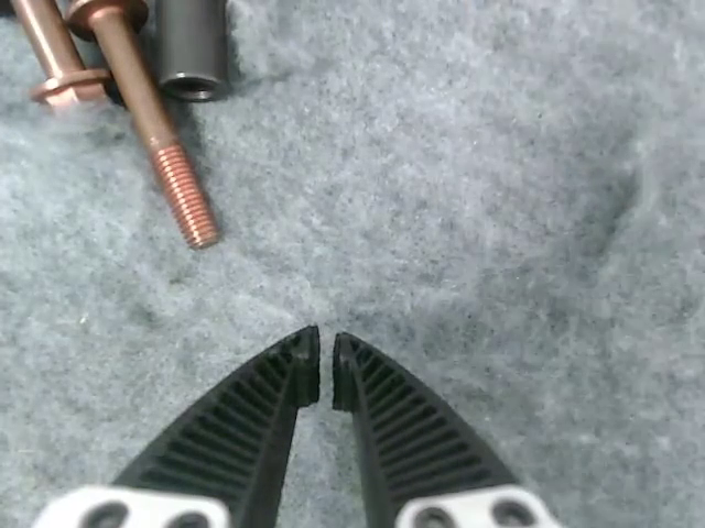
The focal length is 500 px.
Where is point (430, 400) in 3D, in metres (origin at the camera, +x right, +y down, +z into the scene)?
(0.013, 0.028, 0.100)

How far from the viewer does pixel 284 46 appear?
15.0cm

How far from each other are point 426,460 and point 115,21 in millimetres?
134

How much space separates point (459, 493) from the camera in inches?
3.10

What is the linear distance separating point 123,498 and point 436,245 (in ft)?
0.333

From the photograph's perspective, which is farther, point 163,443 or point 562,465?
point 562,465

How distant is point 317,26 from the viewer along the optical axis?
151mm

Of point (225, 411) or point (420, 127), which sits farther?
point (420, 127)

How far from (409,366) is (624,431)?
6.5 centimetres

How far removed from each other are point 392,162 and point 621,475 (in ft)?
0.368

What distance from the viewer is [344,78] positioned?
0.493 feet

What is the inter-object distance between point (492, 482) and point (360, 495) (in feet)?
0.218

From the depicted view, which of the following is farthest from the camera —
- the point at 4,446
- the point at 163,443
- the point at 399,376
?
the point at 4,446

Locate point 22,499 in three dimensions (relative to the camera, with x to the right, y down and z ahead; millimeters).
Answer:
(-91, 63, 131)

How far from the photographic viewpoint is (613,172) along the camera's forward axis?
153mm

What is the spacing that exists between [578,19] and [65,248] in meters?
0.169

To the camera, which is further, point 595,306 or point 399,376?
point 595,306

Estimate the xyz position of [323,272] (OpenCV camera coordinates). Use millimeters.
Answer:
(-12, 2, 144)

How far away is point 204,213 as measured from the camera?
0.446ft

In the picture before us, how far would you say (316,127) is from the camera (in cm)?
14.8

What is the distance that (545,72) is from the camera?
0.155 meters

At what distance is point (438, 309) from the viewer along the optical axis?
144mm

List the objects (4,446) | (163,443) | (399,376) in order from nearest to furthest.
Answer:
(163,443) → (399,376) → (4,446)
